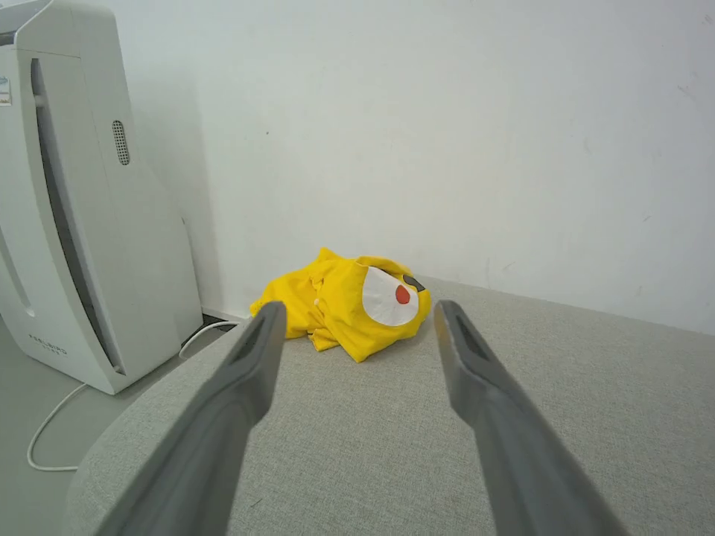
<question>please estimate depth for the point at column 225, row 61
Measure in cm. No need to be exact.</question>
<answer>82 cm</answer>
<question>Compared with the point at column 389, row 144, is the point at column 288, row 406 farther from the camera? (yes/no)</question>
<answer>no</answer>
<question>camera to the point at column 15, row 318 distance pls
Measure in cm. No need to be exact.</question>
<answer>89 cm</answer>
